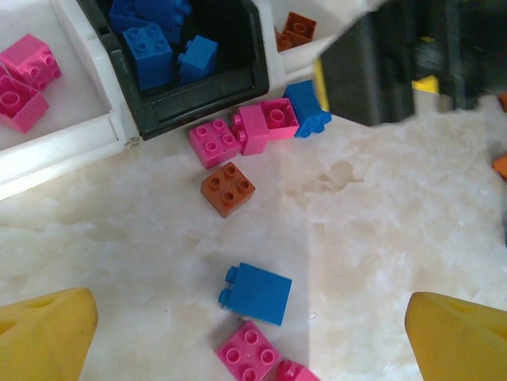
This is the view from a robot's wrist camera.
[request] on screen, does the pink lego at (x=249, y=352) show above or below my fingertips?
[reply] below
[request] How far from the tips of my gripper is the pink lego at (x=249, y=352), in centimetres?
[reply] about 13.1 cm
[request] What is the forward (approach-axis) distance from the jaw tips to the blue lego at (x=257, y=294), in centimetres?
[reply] about 8.8 cm
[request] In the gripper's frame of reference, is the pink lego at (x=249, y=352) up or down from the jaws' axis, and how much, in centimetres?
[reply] down: 11.2 cm
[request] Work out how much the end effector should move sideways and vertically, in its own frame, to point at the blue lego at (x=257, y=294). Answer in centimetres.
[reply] right: 0.5 cm / down: 8.1 cm
